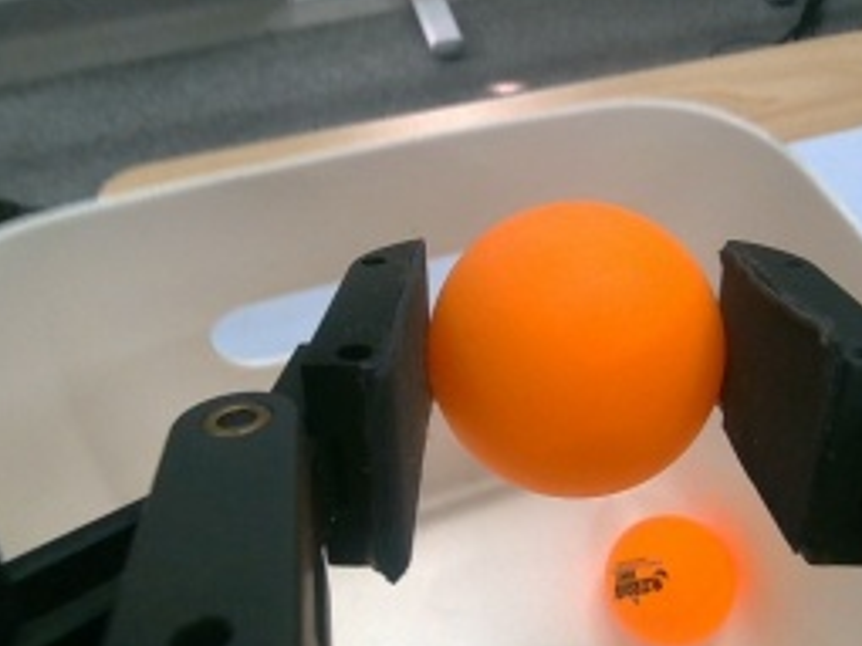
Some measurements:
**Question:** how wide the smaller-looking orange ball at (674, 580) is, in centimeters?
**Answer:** 4.0 cm.

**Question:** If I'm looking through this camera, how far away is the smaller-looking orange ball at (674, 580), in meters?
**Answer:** 0.224 m.

